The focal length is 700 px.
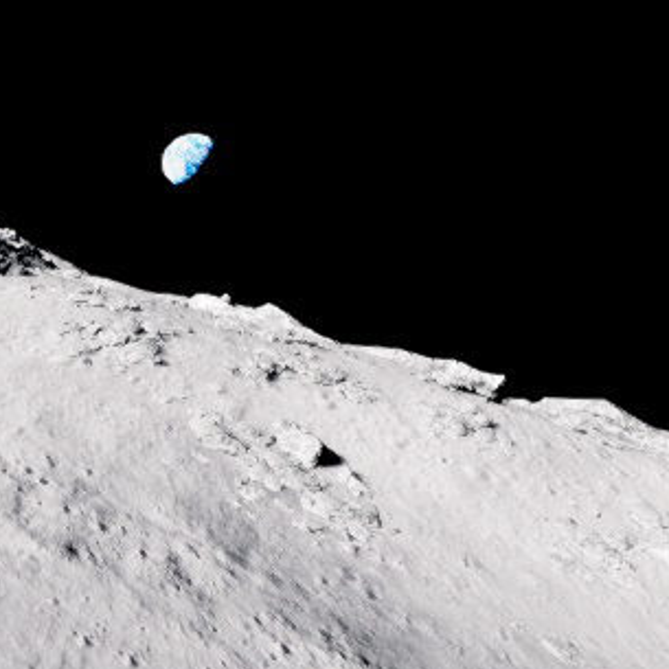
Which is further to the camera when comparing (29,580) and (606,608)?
(606,608)

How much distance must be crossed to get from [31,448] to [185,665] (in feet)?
45.2

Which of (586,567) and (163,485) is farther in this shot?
(586,567)

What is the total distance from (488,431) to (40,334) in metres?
27.3

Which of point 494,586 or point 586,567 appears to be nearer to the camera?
point 494,586

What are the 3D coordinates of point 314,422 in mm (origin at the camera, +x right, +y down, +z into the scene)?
(-1276, 4650, 39064)

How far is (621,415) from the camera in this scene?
5575 centimetres

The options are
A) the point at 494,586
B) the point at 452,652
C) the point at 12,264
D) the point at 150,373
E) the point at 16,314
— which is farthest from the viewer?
the point at 12,264

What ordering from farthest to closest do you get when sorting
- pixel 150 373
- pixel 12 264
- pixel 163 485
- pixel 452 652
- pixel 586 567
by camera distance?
pixel 12 264, pixel 150 373, pixel 586 567, pixel 163 485, pixel 452 652

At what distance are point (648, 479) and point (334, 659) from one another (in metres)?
31.1

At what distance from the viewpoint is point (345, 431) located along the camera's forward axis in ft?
129

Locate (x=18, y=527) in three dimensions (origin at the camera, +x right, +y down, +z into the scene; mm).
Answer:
(-9527, 5722, 20873)

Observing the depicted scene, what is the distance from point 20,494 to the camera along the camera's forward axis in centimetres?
2322

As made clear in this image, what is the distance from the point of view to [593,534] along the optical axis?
120 feet

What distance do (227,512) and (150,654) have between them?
11041mm

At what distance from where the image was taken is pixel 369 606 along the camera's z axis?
25122mm

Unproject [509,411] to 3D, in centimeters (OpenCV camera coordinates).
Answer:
(1172, 502, 5024)

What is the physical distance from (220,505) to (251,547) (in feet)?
9.75

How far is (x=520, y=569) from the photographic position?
3222cm

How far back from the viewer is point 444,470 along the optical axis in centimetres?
3874

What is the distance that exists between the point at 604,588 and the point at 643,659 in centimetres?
421

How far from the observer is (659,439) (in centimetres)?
5370

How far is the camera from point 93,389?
113 feet
